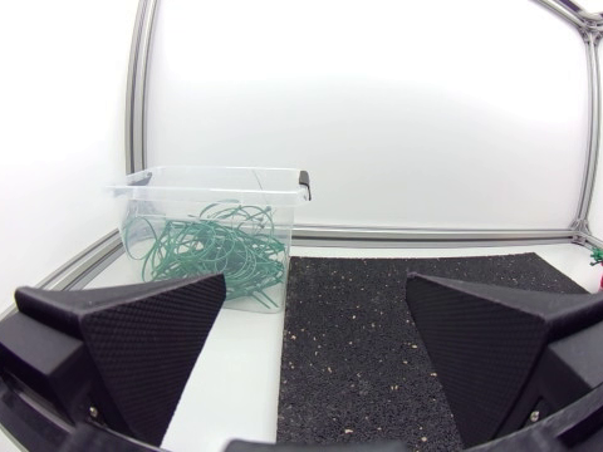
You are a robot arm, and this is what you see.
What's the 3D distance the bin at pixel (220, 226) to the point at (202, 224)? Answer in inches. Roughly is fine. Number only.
1
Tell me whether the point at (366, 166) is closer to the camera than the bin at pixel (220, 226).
No
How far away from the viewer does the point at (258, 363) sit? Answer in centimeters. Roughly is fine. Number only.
29
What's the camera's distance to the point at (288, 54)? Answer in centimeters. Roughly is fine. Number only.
52
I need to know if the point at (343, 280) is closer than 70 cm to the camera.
Yes
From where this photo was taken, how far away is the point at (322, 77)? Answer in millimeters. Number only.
535
